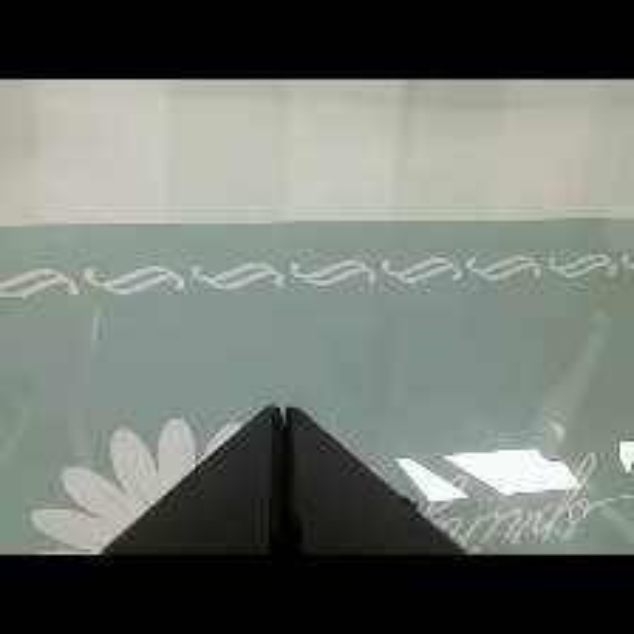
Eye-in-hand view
Of pixel column 193, row 442 and pixel column 69, row 171, the more distant from the viewpoint is pixel column 193, row 442.
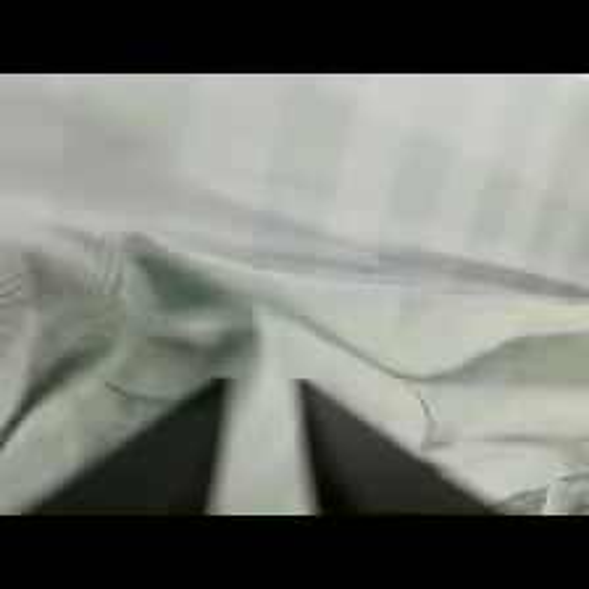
Of pixel column 335, row 180 and pixel column 514, row 166, the more distant from the viewpoint is pixel column 514, row 166.
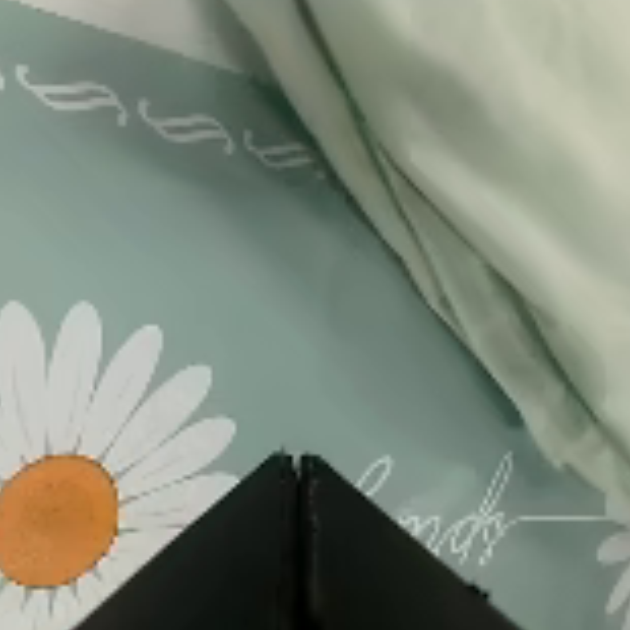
Of pixel column 286, row 351 and pixel column 67, row 416, the more distant from the viewpoint is pixel column 286, row 351.
